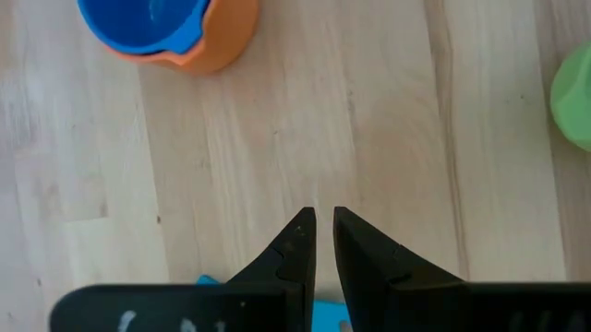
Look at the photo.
end effector lateral offset to the green measuring cup located at <571, 86> = 9.6 centimeters to the right.
required lateral move for the orange cup located at <231, 17> = Left.
fingertip approach distance the green measuring cup located at <571, 86> = 2.3 centimeters.
